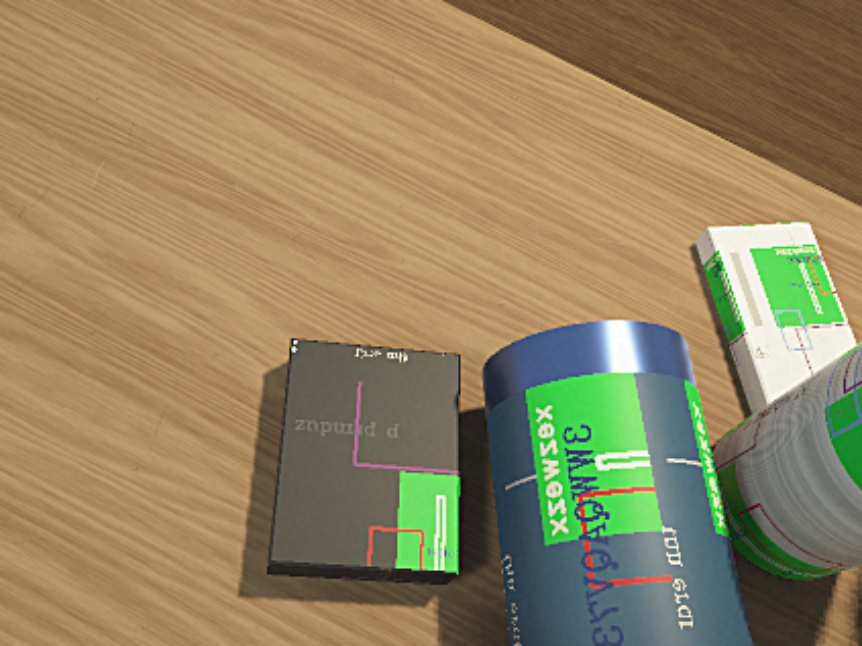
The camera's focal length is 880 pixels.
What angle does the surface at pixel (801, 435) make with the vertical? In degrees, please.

approximately 0 degrees

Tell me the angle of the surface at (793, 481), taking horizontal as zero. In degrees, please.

approximately 90 degrees

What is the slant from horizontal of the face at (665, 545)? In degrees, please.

approximately 2 degrees

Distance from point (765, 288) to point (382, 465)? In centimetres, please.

approximately 15.4 centimetres

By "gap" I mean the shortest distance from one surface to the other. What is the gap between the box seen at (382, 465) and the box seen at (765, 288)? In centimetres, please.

approximately 10.2 centimetres

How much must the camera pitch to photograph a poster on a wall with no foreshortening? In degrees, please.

approximately 63 degrees

